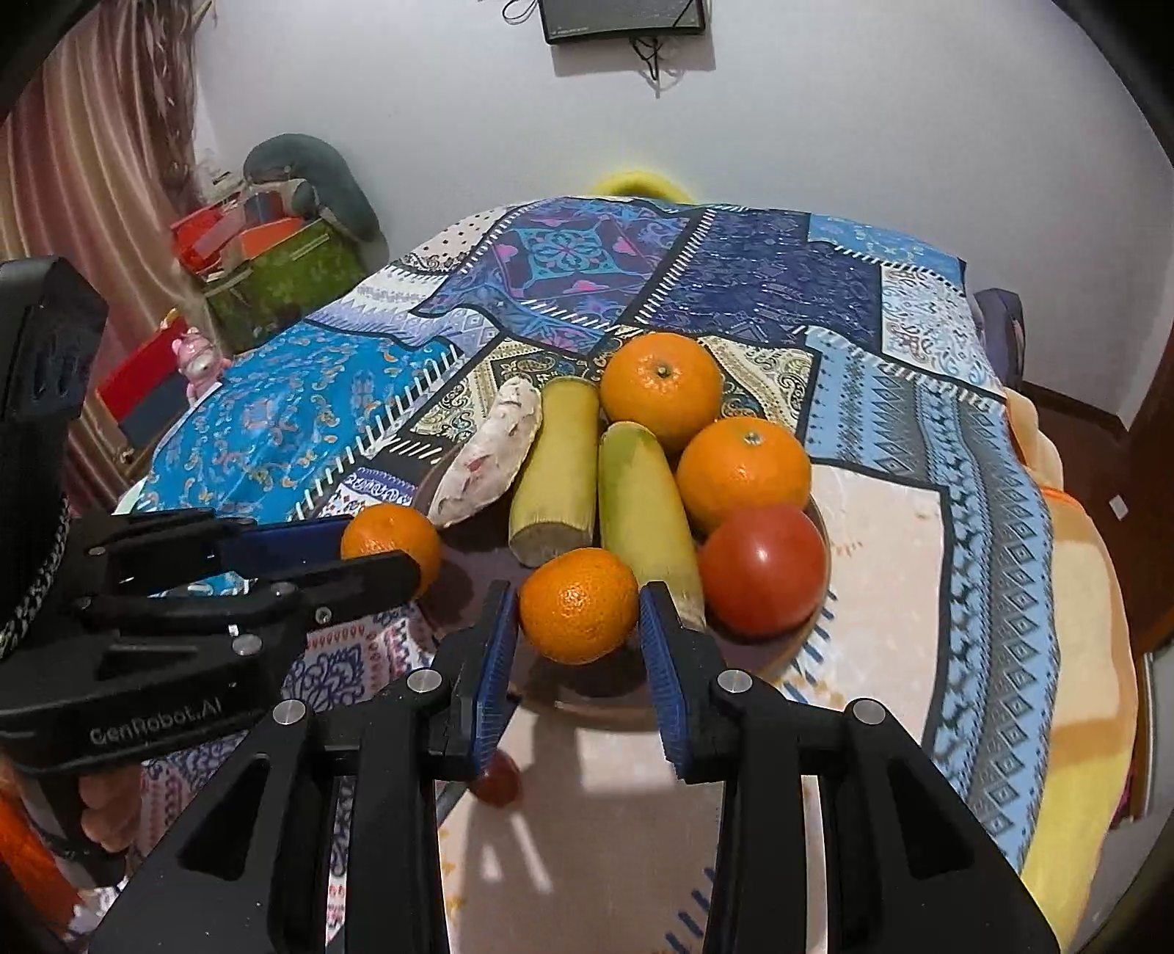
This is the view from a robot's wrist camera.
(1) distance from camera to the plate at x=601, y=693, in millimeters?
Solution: 142 mm
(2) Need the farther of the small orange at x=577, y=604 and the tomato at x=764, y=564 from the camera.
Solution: the tomato
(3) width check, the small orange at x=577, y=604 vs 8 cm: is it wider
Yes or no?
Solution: no
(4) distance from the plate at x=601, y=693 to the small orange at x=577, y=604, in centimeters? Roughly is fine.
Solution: 5 cm
